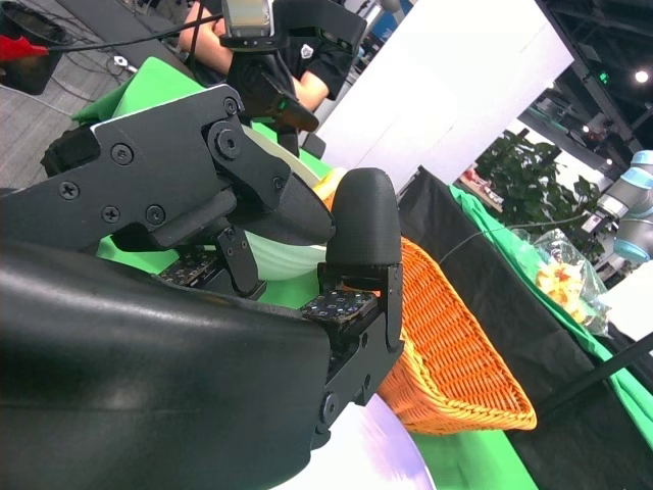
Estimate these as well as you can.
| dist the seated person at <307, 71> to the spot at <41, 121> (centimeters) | 123 |
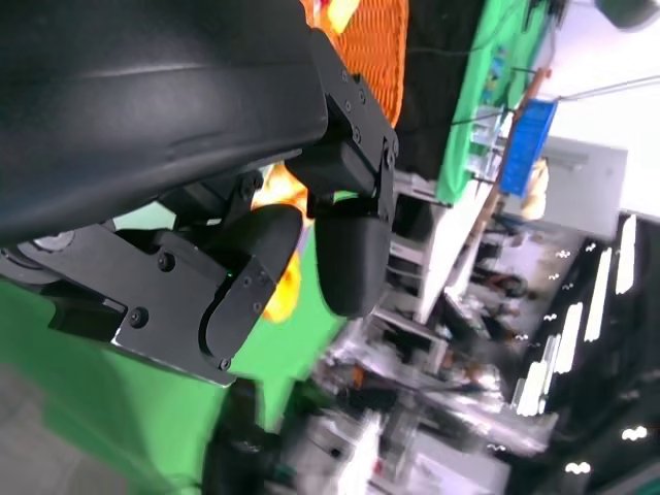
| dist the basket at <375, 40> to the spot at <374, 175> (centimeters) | 41 |
